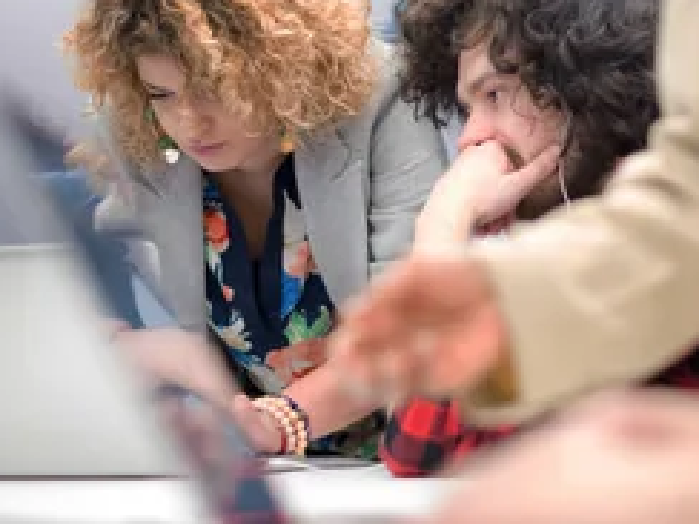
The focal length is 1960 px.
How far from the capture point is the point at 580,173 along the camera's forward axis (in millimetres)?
2194

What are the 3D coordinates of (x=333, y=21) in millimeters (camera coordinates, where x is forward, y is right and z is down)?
(2600, -21, -320)

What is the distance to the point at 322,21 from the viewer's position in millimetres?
2587

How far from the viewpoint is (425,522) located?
1.91ft

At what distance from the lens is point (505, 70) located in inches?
87.7

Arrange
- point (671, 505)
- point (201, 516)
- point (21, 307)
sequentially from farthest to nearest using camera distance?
point (21, 307) → point (201, 516) → point (671, 505)

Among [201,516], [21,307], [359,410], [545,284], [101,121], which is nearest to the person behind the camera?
[201,516]

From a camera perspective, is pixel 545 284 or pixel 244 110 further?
pixel 244 110

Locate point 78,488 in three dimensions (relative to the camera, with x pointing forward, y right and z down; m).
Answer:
(1.25, -0.17, 0.14)

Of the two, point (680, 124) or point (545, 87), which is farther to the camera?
point (545, 87)

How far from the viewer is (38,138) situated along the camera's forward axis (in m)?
0.86

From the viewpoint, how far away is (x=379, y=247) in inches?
94.8

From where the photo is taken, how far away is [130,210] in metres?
2.24

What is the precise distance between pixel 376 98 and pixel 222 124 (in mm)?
219

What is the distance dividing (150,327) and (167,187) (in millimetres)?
1525

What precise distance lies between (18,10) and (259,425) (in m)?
3.52

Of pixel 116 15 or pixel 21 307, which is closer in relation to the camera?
pixel 21 307

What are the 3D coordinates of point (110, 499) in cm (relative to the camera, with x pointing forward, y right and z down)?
(110, -13, 13)

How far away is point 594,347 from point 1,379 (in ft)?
2.60

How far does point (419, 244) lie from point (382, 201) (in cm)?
25

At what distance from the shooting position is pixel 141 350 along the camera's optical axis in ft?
3.22

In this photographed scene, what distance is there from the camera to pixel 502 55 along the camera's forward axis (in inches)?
87.0

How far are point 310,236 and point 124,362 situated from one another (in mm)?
1443
